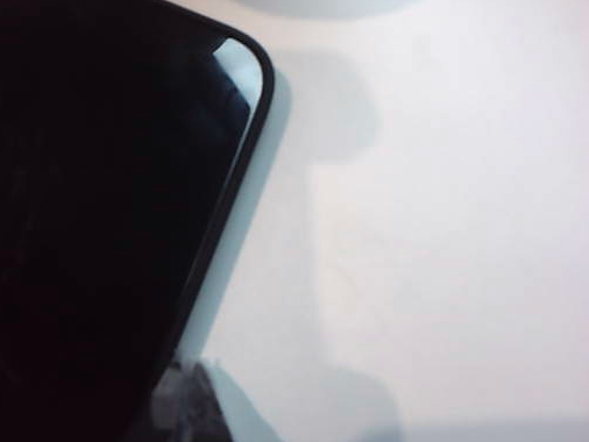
Is the phone at [58, 123] at a distance of less than 10 cm from the tips of the gripper fingers? -> Yes.
